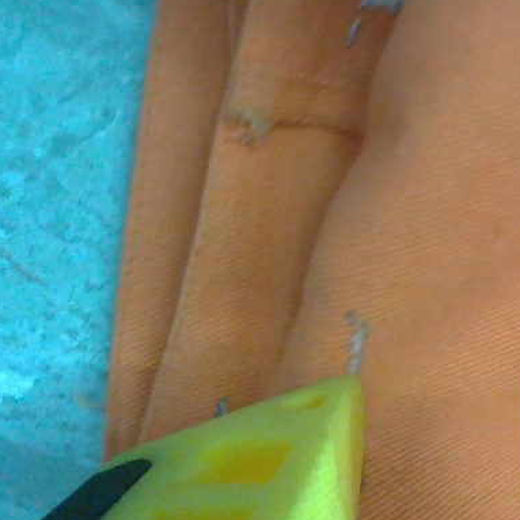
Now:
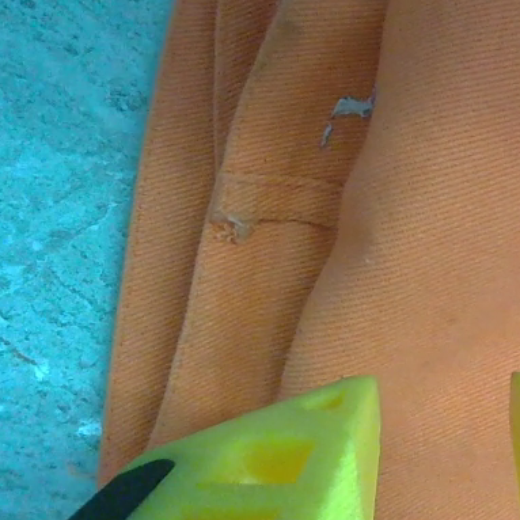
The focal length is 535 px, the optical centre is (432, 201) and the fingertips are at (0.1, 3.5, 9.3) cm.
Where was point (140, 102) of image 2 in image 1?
out of view
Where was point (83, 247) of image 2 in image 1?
[89, 156]
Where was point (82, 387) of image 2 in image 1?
[90, 310]
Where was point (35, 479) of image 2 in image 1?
[43, 409]
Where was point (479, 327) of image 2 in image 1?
out of view
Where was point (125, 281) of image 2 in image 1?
[134, 195]
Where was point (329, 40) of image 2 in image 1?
out of view
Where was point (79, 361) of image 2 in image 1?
[86, 282]
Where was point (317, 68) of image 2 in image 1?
out of view
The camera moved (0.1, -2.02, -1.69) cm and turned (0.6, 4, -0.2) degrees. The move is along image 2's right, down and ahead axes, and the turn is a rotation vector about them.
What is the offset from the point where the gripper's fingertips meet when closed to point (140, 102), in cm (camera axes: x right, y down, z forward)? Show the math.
Match in image 1: out of view, so can't triangulate
Depth: about 12.9 cm
Right of the camera = (x - centre x) * depth / focal length = (140 - 432) * 12.9 / 535 = -7.0 cm
Down from the camera = (y - centre y) * depth / focal length = (102 - 201) * 12.9 / 535 = -2.4 cm
From the fingertips = (right, down, depth) - fingertips = (-7.0, -2.4, 12.9) - (0.1, 3.5, 9.3) = (-7.1, -5.9, 3.6) cm
Between the fingers? no
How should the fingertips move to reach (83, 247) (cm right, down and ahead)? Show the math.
Match in image 1: (89, 156)
Lens distortion: small
With the camera's turn undone = (89, 156) rotated by (-0.6, -4, 0.2) degrees = (34, 158)
Shift in y = 158 - 247 = -89 px
Pixels from centre = 158 - 201 = -43 px
Depth = (focal length * move down - pixels from centre * move ahead) / shift = (535 * (-2.02) - (-43) * (-1.69)) / (-89) = (-1080.7 - 72.67) / (-89) = -1153.37 / (-89) = 13.0 cm
Right of the camera = (x - centre x) * depth / focal length = (83 - 432) * 13.0 / 535 = -8.5 cm
Down from the camera = (y - centre y) * depth / focal length = (247 - 201) * 13.0 / 535 = 1.1 cm
From the fingertips = (right, down, depth) - fingertips = (-8.5, 1.1, 13.0) - (0.1, 3.5, 9.3) = (-8.6, -2.4, 3.7) cm
Between the fingers? no
